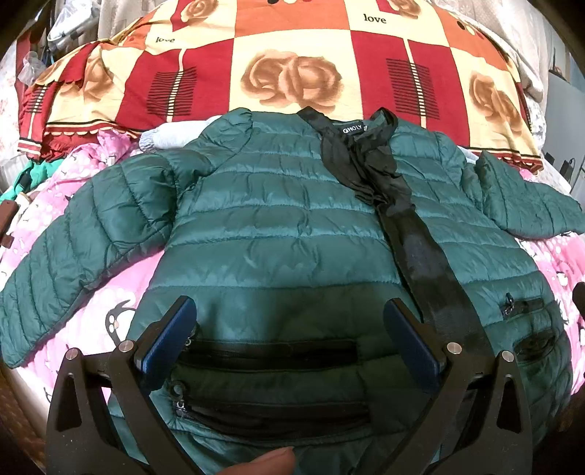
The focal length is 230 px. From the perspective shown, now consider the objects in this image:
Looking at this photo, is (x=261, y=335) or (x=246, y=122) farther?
(x=246, y=122)

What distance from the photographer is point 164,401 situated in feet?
0.297

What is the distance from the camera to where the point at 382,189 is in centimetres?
24.6

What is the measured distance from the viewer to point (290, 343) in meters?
0.122

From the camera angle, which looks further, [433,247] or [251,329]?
[433,247]

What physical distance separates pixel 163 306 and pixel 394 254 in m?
0.174

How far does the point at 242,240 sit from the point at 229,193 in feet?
0.213

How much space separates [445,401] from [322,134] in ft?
1.107

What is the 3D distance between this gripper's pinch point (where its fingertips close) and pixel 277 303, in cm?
1.3

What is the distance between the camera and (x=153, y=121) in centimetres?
37.4

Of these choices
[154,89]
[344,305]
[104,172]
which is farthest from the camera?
[154,89]

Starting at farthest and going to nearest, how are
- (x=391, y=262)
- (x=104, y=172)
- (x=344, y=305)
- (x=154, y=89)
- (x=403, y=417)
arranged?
(x=154, y=89) > (x=104, y=172) > (x=391, y=262) > (x=344, y=305) > (x=403, y=417)

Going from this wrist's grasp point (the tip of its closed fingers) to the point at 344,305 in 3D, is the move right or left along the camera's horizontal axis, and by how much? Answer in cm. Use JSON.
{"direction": "right", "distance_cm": 3.5}

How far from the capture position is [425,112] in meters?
0.362

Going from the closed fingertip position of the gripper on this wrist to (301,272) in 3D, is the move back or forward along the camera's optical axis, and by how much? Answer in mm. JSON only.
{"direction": "forward", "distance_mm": 23}

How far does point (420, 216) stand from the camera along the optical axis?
0.220m

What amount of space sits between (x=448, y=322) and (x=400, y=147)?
29.7cm

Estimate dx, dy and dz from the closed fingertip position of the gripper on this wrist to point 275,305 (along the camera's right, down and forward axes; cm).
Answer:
(-0.9, 0.7, 0.7)

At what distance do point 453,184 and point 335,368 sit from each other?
34.3 cm

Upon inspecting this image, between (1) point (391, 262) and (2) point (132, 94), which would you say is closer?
(1) point (391, 262)

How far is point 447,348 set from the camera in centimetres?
6.2

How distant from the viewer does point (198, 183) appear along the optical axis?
22.5 centimetres

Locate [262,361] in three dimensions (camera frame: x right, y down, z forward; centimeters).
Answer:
(-1.6, 7.0, 11.6)

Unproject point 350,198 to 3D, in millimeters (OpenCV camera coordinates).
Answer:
(63, -43, 229)

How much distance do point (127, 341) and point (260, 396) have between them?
7.5 centimetres

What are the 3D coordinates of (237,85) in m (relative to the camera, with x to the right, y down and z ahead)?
(-0.109, -0.321, 0.383)

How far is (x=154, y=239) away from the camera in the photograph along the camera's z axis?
0.633ft
